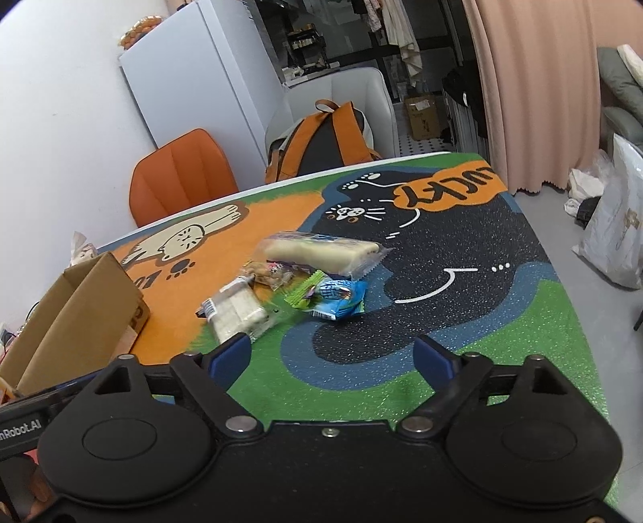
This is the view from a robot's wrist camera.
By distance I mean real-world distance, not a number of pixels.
Going straight from the spot at pixel <521, 288> to the spot at pixel <93, 148> covers 1.365 m.
The depth at the spot at pixel <126, 151> is 1.022 m.
The picture puts the spot at pixel <93, 148> at a depth of 0.857 m.
The 3D distance between the spot at pixel <213, 163> and the spot at pixel <406, 332> comes to 1.083 m.
Between the spot at pixel <111, 171> and the spot at pixel <160, 80>, the distance is 0.437 m.
The distance from the camera to the spot at pixel <521, 288> is 0.203 m.
The range from the camera to the spot at pixel <213, 163> is 1.062 m.
Seen from the camera, the spot at pixel <160, 80> lies at a depth of 0.953 m.
